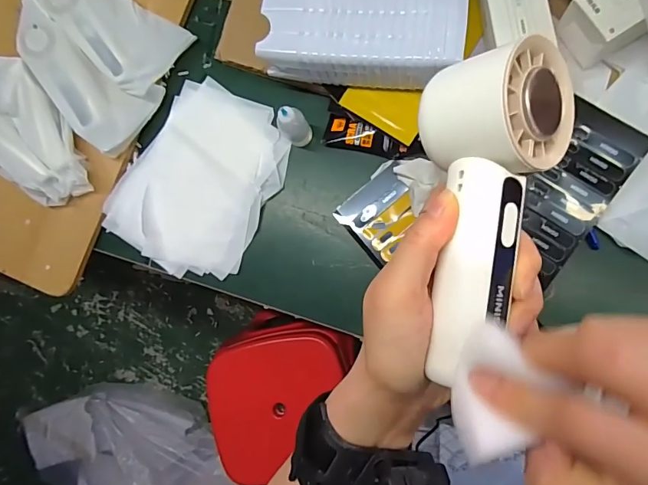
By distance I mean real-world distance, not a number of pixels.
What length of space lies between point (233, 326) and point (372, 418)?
115.9 centimetres

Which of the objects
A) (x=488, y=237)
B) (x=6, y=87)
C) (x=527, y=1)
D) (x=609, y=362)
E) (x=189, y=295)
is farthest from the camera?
(x=189, y=295)

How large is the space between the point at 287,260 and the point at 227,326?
31.80 inches

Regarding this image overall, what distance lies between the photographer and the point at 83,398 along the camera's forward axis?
1215 millimetres

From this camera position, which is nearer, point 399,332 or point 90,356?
point 399,332

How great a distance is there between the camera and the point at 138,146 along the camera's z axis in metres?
0.637

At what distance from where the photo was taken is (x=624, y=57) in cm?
50.0

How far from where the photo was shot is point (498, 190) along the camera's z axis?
7.32 inches

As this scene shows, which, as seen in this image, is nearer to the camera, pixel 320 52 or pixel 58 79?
pixel 320 52

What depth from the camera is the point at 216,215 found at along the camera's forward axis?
602 millimetres

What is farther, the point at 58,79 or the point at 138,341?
the point at 138,341

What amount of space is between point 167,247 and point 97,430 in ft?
2.828

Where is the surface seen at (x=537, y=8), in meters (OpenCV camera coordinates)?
(0.240, -0.262, 0.467)

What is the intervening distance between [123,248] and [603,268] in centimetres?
65.1

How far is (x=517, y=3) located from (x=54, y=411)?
152.0 centimetres

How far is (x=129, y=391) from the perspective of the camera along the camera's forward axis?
1303 mm

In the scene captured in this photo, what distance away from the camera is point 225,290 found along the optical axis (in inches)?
23.78

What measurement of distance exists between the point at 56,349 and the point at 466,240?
1539 mm

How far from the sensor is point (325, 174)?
0.592 metres

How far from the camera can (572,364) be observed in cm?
14.8

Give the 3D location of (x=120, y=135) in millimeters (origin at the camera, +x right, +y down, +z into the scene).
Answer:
(-275, -146, 601)

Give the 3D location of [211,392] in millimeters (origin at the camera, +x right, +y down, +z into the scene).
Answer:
(-214, 289, 832)

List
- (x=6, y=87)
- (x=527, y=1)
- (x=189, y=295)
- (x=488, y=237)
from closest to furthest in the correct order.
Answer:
(x=488, y=237), (x=527, y=1), (x=6, y=87), (x=189, y=295)
